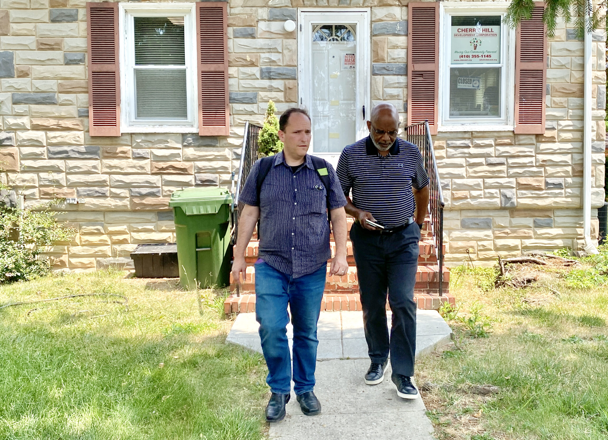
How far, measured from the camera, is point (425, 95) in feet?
25.9

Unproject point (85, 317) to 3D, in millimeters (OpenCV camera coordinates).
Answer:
(-2034, 906, 5453)

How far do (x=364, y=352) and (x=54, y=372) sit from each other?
2.21 metres

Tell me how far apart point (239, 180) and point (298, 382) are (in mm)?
3051

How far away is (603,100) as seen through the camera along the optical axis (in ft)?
26.1

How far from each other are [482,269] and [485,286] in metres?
1.08

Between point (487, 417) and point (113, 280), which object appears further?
point (113, 280)

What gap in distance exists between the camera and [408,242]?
358 centimetres

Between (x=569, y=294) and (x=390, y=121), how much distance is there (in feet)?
12.4

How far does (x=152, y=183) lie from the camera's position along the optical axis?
794 cm

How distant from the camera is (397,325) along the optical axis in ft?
11.7

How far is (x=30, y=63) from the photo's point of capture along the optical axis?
7.76m

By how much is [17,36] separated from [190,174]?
2882 mm

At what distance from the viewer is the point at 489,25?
8070 mm

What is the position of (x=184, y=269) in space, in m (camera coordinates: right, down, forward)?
(-1.37, 0.57, 6.71)

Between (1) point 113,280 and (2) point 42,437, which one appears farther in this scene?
(1) point 113,280

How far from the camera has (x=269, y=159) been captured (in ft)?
11.4

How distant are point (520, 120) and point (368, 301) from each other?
5.26 meters

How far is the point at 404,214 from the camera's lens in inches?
143

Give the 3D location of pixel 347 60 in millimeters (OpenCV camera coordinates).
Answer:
(607, -2206, 8109)
